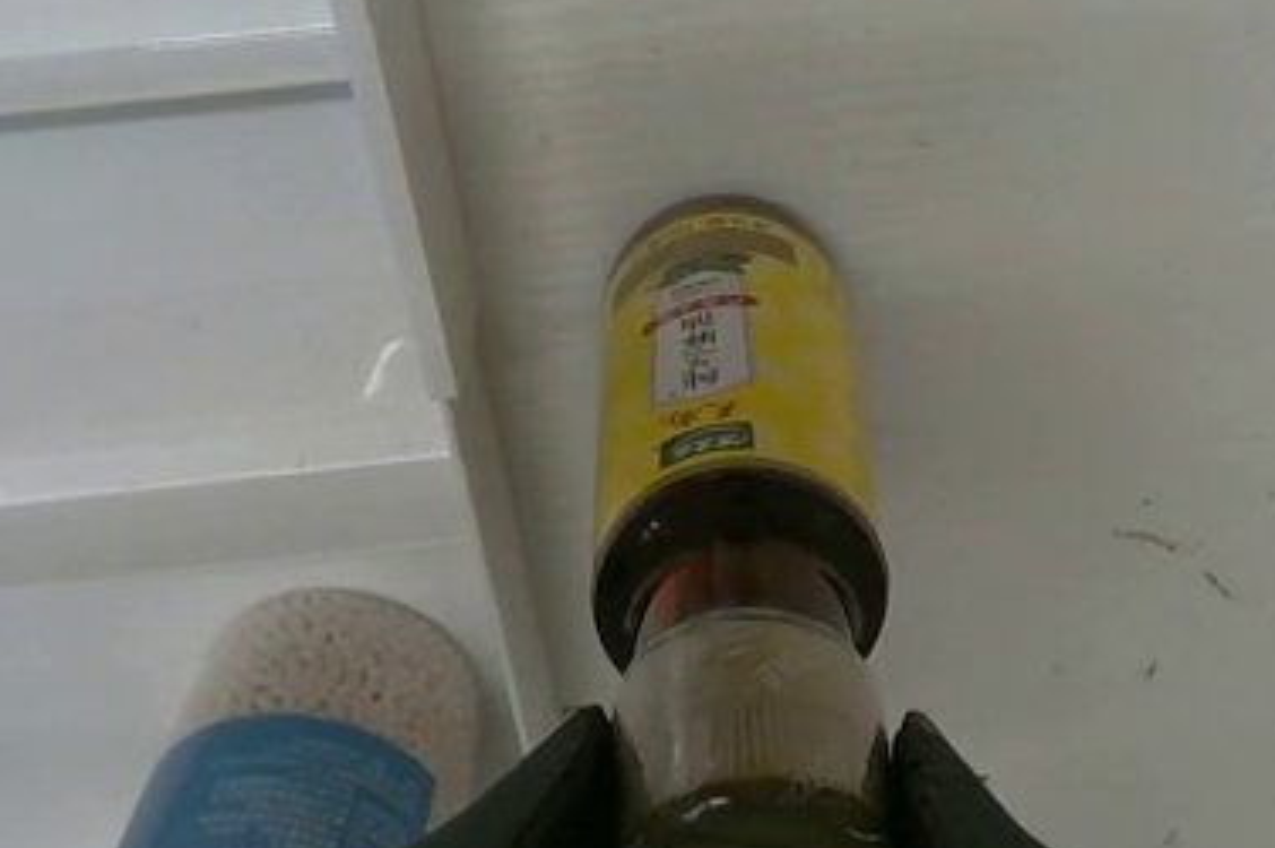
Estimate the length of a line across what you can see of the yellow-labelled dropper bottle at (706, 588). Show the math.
Real size ~ 3.5 cm
Endpoints: (594, 591), (886, 585)
Size in pixels = sqrt((886 - 594)**2 + (591 - 585)**2) = 292 px
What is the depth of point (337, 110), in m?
0.221
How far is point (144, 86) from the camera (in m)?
0.215
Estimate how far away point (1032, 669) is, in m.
0.306
